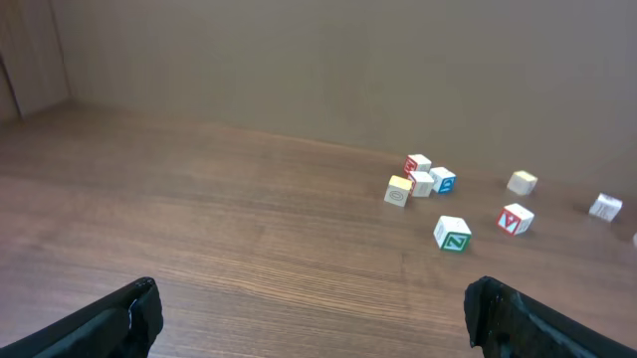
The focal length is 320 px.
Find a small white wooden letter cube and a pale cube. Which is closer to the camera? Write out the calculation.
Small white wooden letter cube: at (604, 209), depth ≈ 51.4 cm
Pale cube: at (452, 233), depth ≈ 38.0 cm
Comparison: 38.0 < 51.4
Closer to the camera: pale cube
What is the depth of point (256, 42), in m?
0.552
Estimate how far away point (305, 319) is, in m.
0.281
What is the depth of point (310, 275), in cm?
32.6
